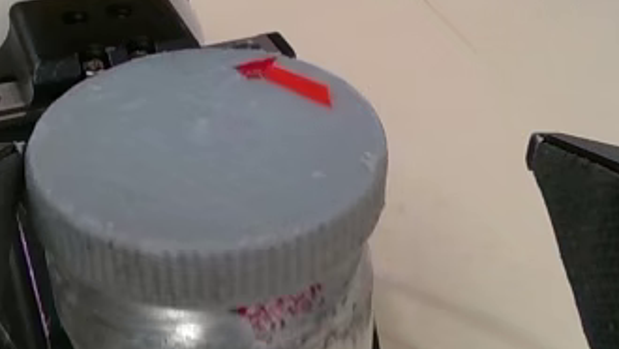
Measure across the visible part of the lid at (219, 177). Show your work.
Actual size ~ 4.5 cm
Opposite edges: (29, 177), (383, 177)
Size in pixels = 383 - 29 = 354 px
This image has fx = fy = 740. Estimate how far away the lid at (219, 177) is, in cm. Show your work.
Distance = focal length * actual size / size in pixels = 740 * 4.5 / 354 = 9.4 cm
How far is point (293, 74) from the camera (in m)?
0.12
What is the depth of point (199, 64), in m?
0.12
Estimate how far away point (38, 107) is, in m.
0.15
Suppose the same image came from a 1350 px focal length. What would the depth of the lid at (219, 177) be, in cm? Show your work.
Distance = focal length * actual size / size in pixels = 1350 * 4.5 / 354 = 17.2 cm
